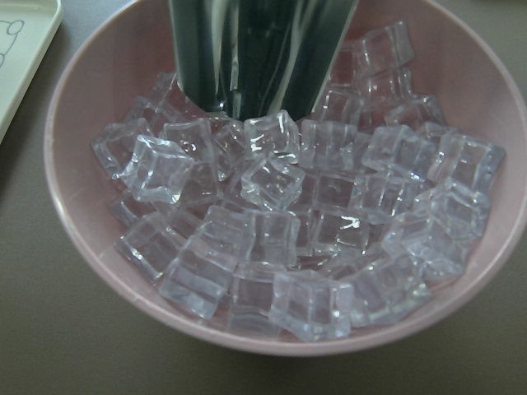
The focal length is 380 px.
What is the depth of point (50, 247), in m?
0.233
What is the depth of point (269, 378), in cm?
20.1
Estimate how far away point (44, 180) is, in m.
0.254
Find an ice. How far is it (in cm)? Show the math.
Location: (112, 147)
Opposite edges: (101, 163), (143, 119)
Size in pixels = √((143 − 101)² + (163 − 119)²) = 61 px
True size ≈ 3.0 cm
Distance from the camera = focal length × true size / size in pixels = 380 × 3.0 / 61 = 18.7 cm
